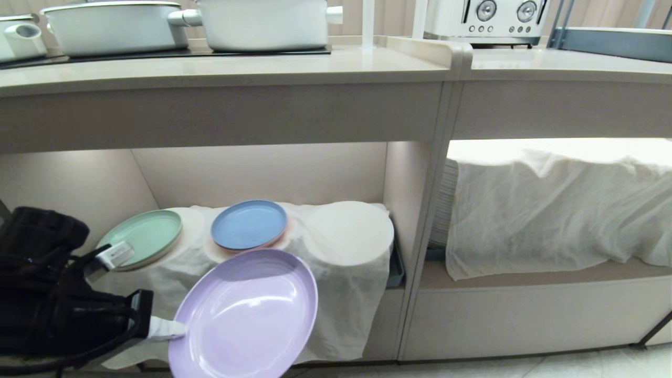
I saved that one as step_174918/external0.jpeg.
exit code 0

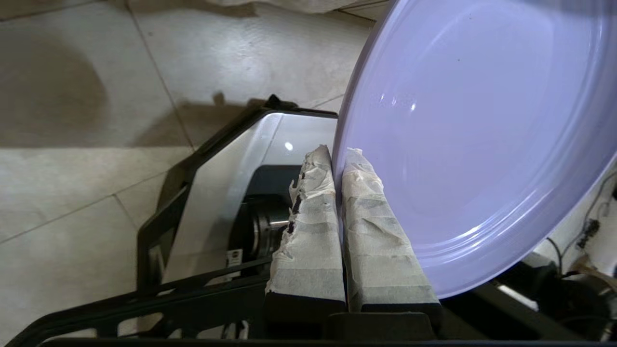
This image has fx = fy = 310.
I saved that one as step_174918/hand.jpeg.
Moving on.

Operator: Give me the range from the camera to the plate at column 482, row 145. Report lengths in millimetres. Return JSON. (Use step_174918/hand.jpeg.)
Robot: {"answer_mm": 181}
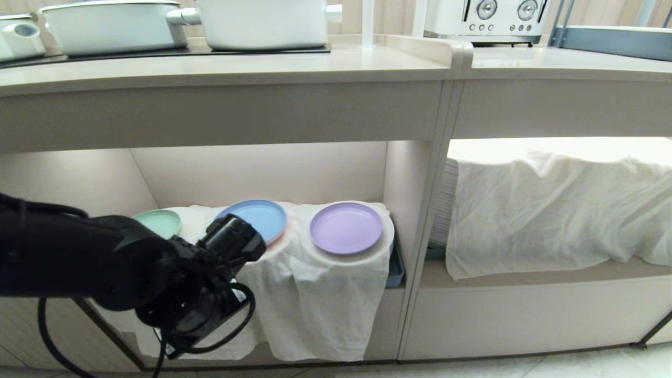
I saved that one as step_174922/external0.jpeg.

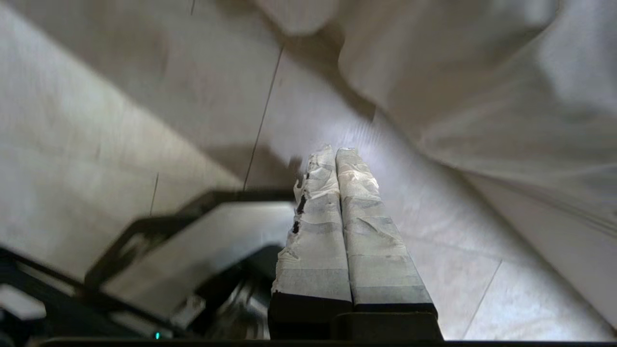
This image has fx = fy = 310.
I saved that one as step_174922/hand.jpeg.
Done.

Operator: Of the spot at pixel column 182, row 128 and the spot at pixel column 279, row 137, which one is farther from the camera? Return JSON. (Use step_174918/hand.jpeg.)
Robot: {"answer": "spot at pixel column 182, row 128"}
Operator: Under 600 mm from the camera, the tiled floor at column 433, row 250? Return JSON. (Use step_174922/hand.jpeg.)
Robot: {"answer": false}
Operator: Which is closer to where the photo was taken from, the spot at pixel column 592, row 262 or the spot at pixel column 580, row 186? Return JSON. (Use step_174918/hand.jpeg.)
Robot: {"answer": "spot at pixel column 580, row 186"}
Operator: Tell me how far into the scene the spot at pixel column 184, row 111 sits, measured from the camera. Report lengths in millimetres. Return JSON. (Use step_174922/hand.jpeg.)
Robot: {"answer_mm": 637}
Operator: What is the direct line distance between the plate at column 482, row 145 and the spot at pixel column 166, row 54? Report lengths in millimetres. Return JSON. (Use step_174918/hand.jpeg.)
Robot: {"answer_mm": 613}
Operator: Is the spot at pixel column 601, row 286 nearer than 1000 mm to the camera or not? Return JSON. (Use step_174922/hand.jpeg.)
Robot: {"answer": true}
